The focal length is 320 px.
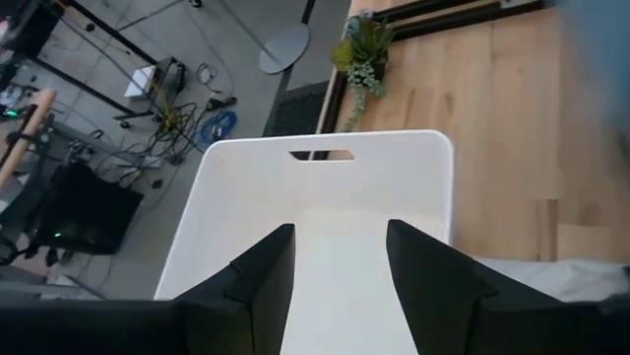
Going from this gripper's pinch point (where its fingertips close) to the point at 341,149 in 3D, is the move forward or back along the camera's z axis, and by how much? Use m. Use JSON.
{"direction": "forward", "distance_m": 0.234}

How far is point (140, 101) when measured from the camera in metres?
2.65

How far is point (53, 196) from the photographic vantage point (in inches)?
76.52

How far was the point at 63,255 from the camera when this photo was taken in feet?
8.35

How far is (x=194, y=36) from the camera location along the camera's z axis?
2.90 metres

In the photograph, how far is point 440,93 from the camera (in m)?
0.55

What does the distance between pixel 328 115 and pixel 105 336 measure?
0.63m

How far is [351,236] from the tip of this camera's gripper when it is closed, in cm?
39.7

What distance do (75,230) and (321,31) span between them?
2.03 m

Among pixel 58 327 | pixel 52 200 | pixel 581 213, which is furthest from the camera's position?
pixel 52 200

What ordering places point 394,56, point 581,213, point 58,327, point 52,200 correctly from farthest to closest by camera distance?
point 52,200 → point 394,56 → point 581,213 → point 58,327

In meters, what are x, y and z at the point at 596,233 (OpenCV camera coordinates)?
(0.324, 0.061, 0.367)

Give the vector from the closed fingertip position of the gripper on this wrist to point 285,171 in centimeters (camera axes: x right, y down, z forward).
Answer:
(-5.2, -3.2, 31.7)

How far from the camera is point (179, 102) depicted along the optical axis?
2.58 metres

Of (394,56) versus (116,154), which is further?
(116,154)

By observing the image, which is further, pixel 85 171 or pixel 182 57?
pixel 182 57

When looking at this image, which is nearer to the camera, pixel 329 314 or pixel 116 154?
pixel 329 314

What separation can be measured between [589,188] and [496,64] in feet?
0.78

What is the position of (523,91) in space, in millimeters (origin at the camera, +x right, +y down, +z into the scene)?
(308, -134, 473)

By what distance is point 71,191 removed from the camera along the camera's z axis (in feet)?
6.61

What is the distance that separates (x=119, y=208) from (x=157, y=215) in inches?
12.73

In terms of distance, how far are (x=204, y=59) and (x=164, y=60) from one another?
0.34m

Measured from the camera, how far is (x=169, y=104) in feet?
8.53

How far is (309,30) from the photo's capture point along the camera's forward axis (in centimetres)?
206.1

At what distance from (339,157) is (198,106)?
227.4 centimetres

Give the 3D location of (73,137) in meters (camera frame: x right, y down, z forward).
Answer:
(-1.614, -0.284, 2.083)

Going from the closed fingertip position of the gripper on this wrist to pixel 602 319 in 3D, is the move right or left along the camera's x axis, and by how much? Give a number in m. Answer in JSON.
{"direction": "right", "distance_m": 0.022}
